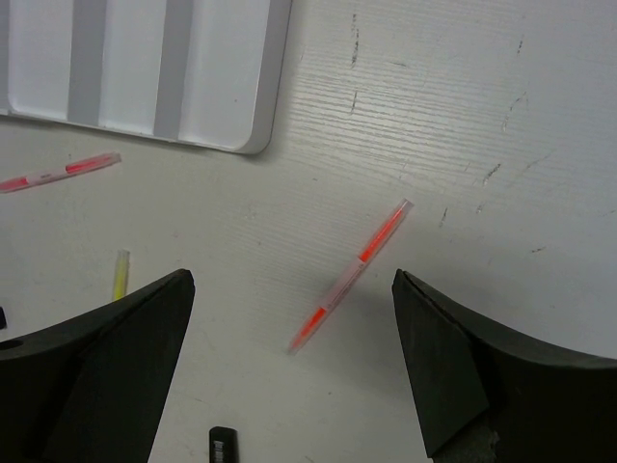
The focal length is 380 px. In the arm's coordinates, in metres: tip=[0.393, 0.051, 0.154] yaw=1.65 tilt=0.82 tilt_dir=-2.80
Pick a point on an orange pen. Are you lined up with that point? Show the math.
Orange pen: pixel (357, 267)
Spot straight below the gripper: (350, 241)
Gap right in the image: about 0.005 m
Gap up in the image: about -0.019 m
Image right, in the arm's axes = (cos(yaw), sin(yaw)) = (cos(1.65), sin(1.65)) = (-0.079, 0.997)
Image up, in the arm's axes = (-sin(yaw), cos(yaw)) = (-0.997, -0.079)
Move = gap right * image right + gap up * image up = 0.005 * (-0.079, 0.997) + (-0.019) * (-0.997, -0.079) = (0.019, 0.006) m
Goal = tip + move = (0.393, 0.051) + (0.019, 0.006) = (0.412, 0.057) m
Distance to move = sqrt(0.019^2 + 0.006^2) = 0.01992 m
Lined up (within 0.02 m)? 0.01992 < 0.02, so yes
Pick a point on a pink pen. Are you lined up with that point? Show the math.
Pink pen: pixel (94, 163)
Spot straight below the gripper: (350, 241)
Gap right in the image: about -0.232 m
Gap up in the image: about 0.062 m
Image right, in the arm's axes = (cos(yaw), sin(yaw)) = (cos(1.65), sin(1.65)) = (-0.079, 0.997)
Image up, in the arm's axes = (-sin(yaw), cos(yaw)) = (-0.997, -0.079)
Move = gap right * image right + gap up * image up = -0.232 * (-0.079, 0.997) + 0.062 * (-0.997, -0.079) = (-0.043, -0.236) m
Goal = tip + move = (0.393, 0.051) + (-0.043, -0.236) = (0.350, -0.185) m
Distance to move = sqrt((-0.043)^2 + (-0.236)^2) = 0.240 m
Lined up (within 0.02 m)? 0.240 >= 0.02, so no
